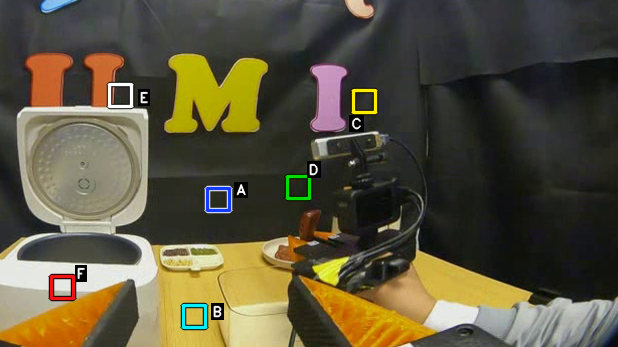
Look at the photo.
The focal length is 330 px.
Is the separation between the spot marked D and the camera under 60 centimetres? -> No.
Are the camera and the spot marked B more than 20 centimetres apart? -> Yes.
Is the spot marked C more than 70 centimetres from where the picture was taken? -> Yes.
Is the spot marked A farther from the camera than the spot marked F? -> Yes.
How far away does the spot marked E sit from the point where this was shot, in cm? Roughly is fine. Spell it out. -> Eighty centimetres.
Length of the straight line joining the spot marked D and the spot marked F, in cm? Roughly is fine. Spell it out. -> Ninety-six centimetres.
